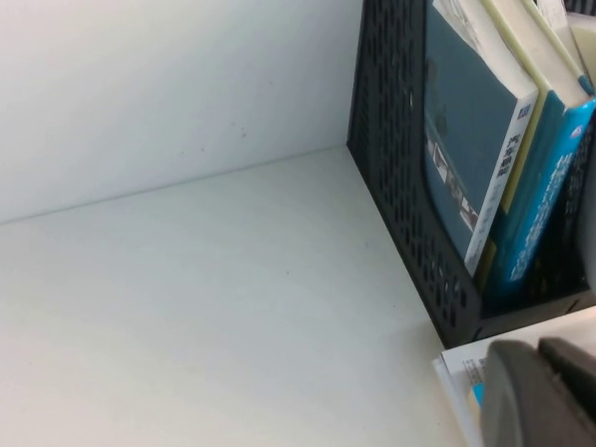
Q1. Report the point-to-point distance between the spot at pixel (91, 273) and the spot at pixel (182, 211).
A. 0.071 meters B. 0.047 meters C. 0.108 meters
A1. C. 0.108 meters

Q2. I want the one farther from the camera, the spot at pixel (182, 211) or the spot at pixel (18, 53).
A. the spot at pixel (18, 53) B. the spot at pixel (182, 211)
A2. B. the spot at pixel (182, 211)

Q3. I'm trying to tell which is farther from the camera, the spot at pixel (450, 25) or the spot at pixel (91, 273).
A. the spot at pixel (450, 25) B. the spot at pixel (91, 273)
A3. B. the spot at pixel (91, 273)

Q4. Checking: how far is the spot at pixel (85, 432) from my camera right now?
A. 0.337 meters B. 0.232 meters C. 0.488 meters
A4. C. 0.488 meters

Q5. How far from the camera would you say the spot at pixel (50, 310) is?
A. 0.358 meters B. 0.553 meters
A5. B. 0.553 meters

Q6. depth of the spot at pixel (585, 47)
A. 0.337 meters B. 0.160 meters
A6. A. 0.337 meters

